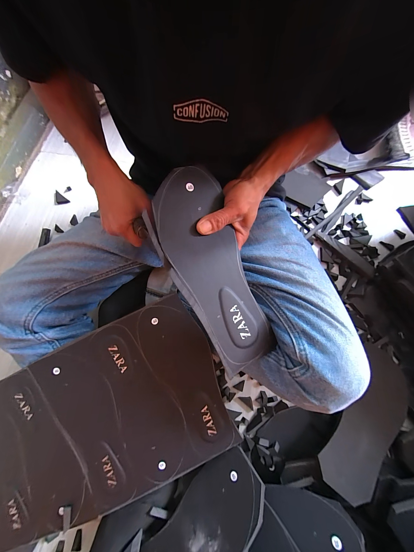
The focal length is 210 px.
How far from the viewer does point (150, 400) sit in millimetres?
335

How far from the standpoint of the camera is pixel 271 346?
283 mm

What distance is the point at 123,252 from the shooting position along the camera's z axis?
0.376m

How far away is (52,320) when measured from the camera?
1.109 feet

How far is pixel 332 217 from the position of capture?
537mm

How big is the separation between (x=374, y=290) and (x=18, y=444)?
738mm

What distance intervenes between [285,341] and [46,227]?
2.112 feet

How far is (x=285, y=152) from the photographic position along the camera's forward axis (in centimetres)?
30.1

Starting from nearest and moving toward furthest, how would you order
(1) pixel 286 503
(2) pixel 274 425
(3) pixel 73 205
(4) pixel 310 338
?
1. (4) pixel 310 338
2. (1) pixel 286 503
3. (2) pixel 274 425
4. (3) pixel 73 205

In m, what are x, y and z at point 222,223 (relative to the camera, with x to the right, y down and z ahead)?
(0.019, -0.065, 0.264)

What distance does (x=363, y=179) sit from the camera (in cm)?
58.3

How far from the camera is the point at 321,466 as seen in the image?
1.062 ft

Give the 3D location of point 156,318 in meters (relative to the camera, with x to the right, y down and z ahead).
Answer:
(-0.081, 0.069, 0.339)

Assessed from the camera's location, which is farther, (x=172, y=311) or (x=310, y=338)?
(x=172, y=311)

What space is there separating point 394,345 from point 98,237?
0.624 metres

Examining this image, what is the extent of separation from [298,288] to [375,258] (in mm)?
374

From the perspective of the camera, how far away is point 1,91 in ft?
1.938

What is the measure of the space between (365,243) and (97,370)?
2.103 feet

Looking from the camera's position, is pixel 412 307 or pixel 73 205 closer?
pixel 412 307

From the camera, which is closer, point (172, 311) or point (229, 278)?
point (229, 278)

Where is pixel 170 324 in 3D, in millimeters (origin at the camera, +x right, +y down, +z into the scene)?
(-59, 78, 340)

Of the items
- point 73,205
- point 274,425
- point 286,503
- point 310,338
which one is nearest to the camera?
point 310,338

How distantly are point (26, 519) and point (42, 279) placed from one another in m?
0.386
